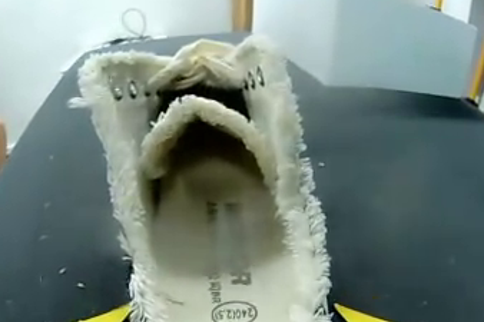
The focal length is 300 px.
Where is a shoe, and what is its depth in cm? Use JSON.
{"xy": [211, 182], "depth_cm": 14.8}
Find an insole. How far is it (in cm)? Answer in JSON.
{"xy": [226, 272], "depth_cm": 12.4}
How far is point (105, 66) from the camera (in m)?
0.109
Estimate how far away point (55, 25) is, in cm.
113.5
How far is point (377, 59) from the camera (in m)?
0.343
